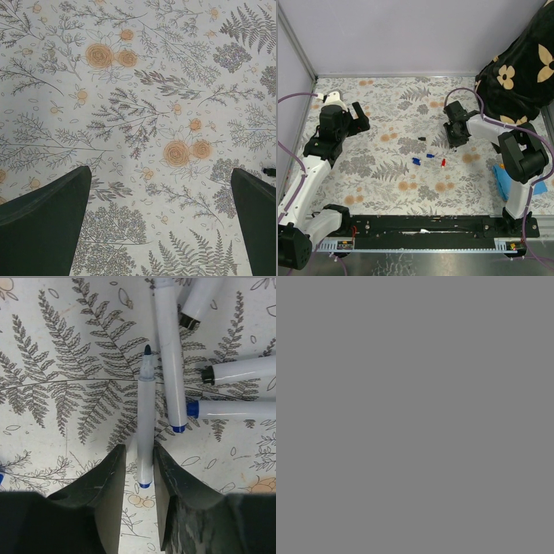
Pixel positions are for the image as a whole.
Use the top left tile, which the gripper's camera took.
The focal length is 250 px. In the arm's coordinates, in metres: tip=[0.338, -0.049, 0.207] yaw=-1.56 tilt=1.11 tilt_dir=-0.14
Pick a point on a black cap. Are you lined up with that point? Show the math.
Black cap: pixel (273, 171)
Spot straight below the gripper: (122, 184)
Offset right in the image ≈ 0.236 m
Offset up in the image ≈ 0.020 m
Image right, in the arm's axes = (cos(yaw), sin(yaw)) = (cos(-1.56), sin(-1.56)) = (0.011, -1.000)
Image up, in the arm's axes = (-sin(yaw), cos(yaw)) = (1.000, 0.011)
Move = offset right × image right + offset up × image up = 0.236 × (0.011, -1.000) + 0.020 × (1.000, 0.011) = (0.023, -0.236) m
Goal = tip + move = (0.338, -0.049) + (0.023, -0.236) = (0.361, -0.285) m
Length of the move = √(0.023² + (-0.236)²) = 0.237 m
Lined up (within 0.02 m)? 0.237 ≥ 0.02, so no
